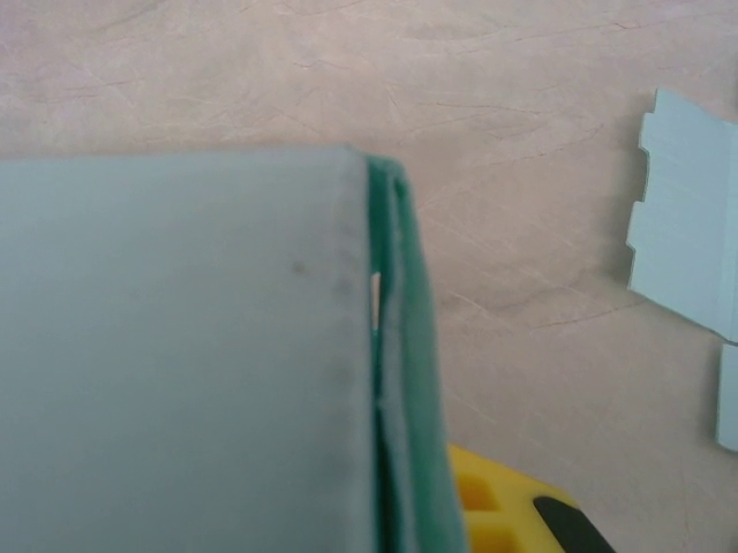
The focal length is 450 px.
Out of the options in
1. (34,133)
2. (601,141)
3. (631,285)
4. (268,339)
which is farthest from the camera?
(34,133)

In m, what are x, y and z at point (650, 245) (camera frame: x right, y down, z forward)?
(0.102, -0.011, 0.160)

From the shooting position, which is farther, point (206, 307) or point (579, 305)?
point (579, 305)

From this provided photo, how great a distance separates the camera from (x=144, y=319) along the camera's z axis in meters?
0.14

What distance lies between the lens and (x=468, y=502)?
0.07 metres

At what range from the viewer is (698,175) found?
0.583 feet

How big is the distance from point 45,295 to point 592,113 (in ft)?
0.76

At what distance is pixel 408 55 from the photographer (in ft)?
0.76

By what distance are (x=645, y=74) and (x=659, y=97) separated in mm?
31

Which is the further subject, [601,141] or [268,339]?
[601,141]

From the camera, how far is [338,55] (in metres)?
0.24

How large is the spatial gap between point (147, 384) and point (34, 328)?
46 mm

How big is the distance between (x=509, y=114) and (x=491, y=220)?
5.7 cm

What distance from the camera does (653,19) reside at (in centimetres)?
22.0

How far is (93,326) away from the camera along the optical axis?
14.0 centimetres

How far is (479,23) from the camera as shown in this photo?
234mm

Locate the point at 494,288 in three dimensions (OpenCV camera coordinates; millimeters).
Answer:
(51, 4, 178)
